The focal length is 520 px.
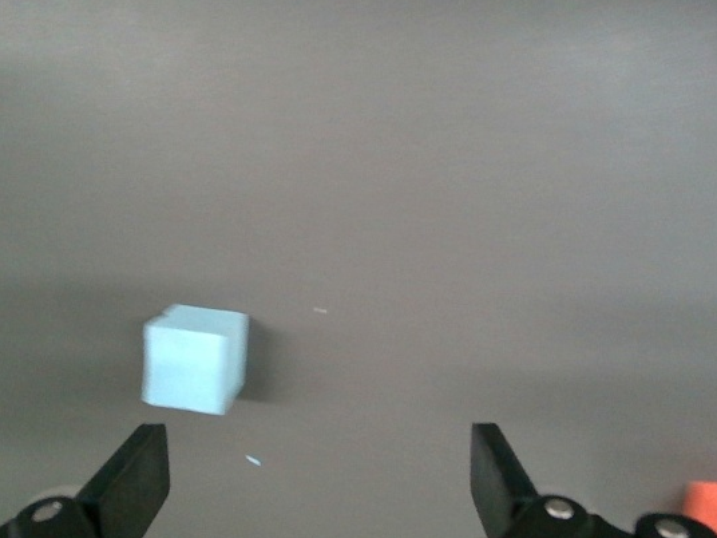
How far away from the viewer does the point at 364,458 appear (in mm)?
452

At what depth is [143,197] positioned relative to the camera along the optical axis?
1.334 feet

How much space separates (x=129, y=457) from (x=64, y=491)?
1.371 feet

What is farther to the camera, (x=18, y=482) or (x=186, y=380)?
(x=18, y=482)

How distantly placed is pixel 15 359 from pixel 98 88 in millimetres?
242

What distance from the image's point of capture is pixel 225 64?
38.5 centimetres

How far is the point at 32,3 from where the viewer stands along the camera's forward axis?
0.38 meters

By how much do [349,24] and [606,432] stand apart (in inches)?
15.42

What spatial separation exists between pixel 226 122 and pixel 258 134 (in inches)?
1.04

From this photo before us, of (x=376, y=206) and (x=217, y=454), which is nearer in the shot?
(x=376, y=206)

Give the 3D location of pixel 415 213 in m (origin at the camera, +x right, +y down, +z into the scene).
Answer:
(0.044, -0.044, 0.407)

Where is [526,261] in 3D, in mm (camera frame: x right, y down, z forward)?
(133, -6, 414)

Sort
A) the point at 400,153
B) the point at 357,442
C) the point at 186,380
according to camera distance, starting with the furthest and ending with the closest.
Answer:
the point at 357,442, the point at 400,153, the point at 186,380

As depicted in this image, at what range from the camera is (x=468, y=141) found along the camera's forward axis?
1.297 ft

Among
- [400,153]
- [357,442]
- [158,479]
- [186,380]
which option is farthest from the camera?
[357,442]

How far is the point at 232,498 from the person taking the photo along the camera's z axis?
462mm

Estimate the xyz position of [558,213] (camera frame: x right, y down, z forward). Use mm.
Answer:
(155, -43, 406)

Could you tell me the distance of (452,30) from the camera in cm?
37.8

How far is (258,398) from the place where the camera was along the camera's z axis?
1.451 feet

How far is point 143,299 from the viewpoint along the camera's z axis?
16.72 inches

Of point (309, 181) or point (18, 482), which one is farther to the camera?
point (18, 482)

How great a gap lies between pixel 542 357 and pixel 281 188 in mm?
253

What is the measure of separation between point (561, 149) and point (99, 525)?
383 mm
